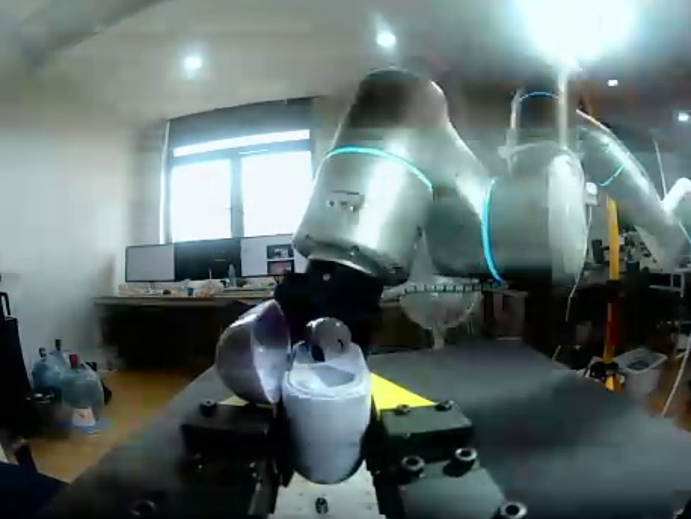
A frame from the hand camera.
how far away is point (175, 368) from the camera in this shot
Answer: ~2.48 m
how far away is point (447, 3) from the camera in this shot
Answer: ~1.52 m
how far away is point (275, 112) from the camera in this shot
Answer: ~2.84 m
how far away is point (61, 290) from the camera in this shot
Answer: ~1.70 m
